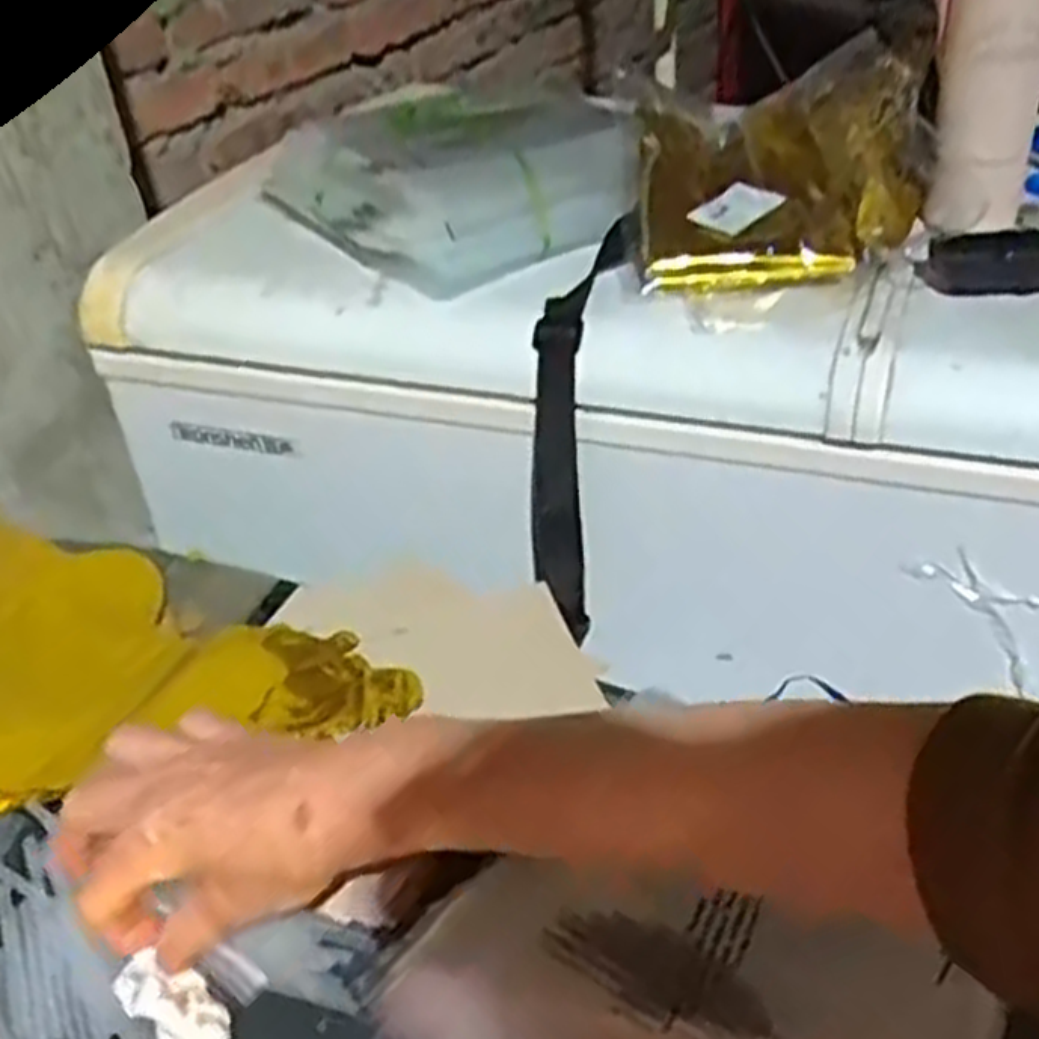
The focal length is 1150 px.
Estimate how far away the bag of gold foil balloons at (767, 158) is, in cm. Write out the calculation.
Edge pixels: (618, 89), (923, 89)
Actual size ~ 20.4 cm
Apparent size = 923 - 618 = 305 px
Depth = focal length * actual size / apparent size = 1150 * 20.4 / 305 = 76.9 cm
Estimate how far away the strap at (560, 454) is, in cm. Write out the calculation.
Edge pixels: (626, 214), (577, 645)
Actual size ~ 29.2 cm
Apparent size = sqrt((626 - 577)**2 + (645 - 214)**2) = 434 px
Depth = focal length * actual size / apparent size = 1150 * 29.2 / 434 = 77.4 cm
